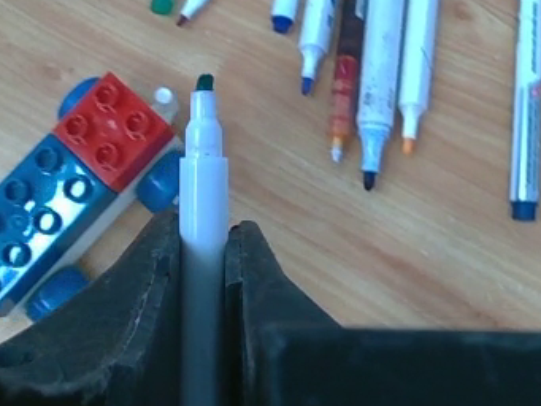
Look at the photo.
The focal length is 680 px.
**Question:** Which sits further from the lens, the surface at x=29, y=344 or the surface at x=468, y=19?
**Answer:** The surface at x=468, y=19 is deeper.

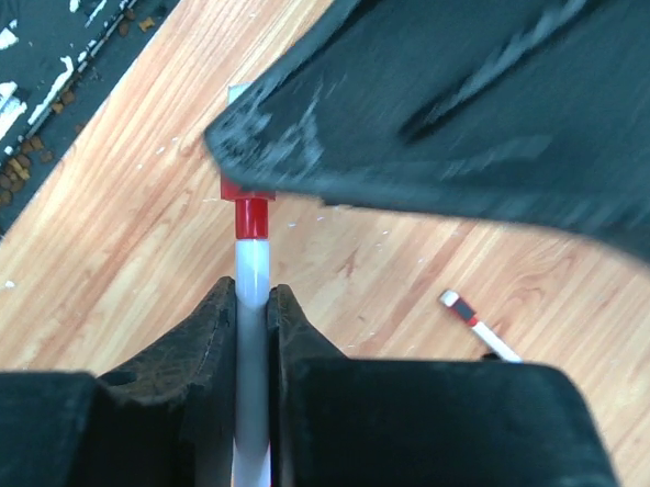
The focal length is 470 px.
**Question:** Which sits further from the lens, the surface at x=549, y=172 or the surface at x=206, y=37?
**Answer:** The surface at x=206, y=37 is deeper.

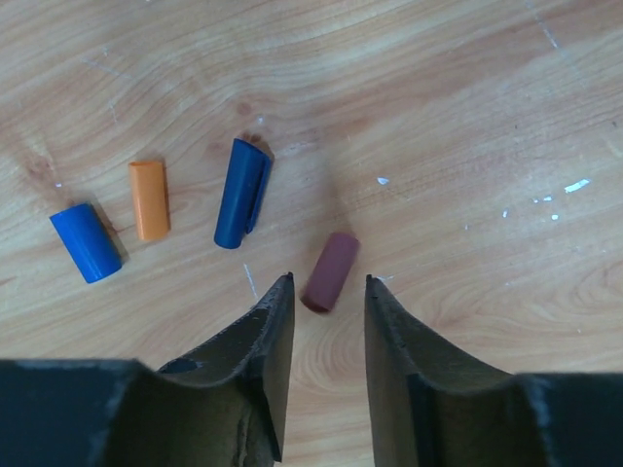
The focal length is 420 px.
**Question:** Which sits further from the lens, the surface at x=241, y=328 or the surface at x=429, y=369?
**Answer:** The surface at x=241, y=328 is deeper.

